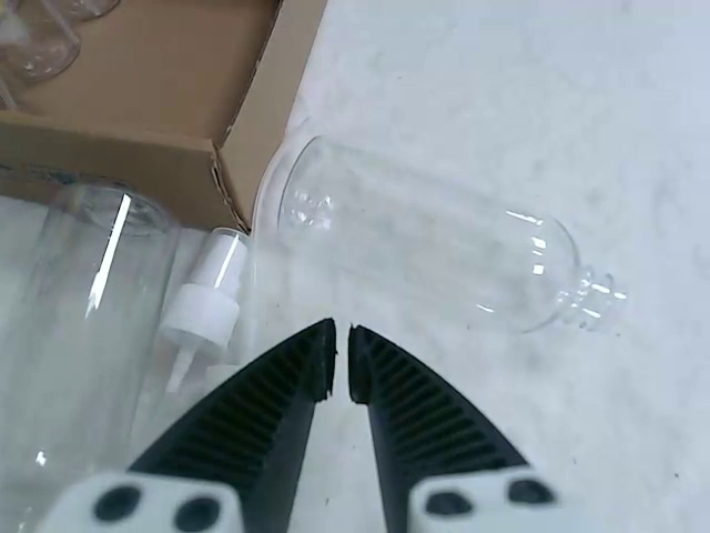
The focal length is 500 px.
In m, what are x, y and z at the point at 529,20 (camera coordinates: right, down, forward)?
(0.083, -0.123, 0.252)

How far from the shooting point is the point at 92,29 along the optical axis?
0.254 m

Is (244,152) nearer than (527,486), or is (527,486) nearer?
(527,486)

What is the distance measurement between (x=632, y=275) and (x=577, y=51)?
0.396 ft

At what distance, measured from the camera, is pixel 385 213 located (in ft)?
0.650

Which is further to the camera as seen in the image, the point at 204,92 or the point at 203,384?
the point at 204,92

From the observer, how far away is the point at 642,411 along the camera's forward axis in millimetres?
168

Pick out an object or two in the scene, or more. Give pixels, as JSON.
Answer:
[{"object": "uncapped clear bottle", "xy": [421, 251]}]

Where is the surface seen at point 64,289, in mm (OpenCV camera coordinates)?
(-109, 8, 183)

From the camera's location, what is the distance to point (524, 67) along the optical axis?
23.7 cm

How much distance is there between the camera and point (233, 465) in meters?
0.082

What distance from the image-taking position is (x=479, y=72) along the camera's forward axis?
23.5 centimetres

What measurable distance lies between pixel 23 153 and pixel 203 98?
86 millimetres

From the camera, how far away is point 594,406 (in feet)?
0.553

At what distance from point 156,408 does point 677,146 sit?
23.1 cm

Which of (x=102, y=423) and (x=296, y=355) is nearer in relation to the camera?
(x=296, y=355)

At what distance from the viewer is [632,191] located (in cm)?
20.4
